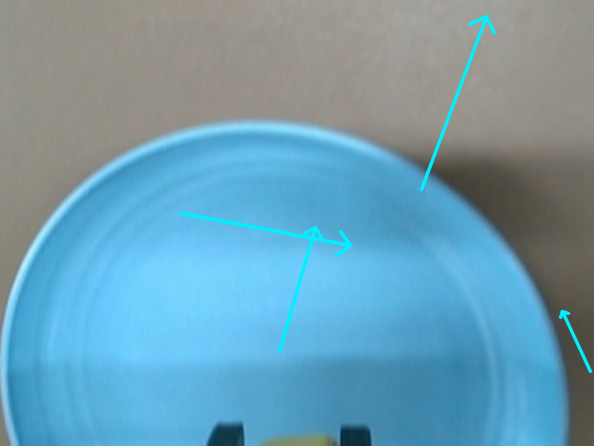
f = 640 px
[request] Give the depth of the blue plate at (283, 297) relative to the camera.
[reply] about 22.3 centimetres
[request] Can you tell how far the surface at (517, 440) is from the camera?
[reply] about 20.9 centimetres
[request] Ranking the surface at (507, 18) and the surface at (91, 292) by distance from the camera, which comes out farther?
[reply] the surface at (91, 292)
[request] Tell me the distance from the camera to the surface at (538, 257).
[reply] about 21.0 centimetres
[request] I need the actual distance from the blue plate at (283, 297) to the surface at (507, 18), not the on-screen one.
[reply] about 11.8 centimetres
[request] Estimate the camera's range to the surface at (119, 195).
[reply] about 21.9 centimetres
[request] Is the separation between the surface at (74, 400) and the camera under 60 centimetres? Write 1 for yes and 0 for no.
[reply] 1
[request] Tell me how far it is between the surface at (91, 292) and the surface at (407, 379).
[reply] about 11.6 centimetres
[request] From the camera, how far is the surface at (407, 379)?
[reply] about 22.0 centimetres
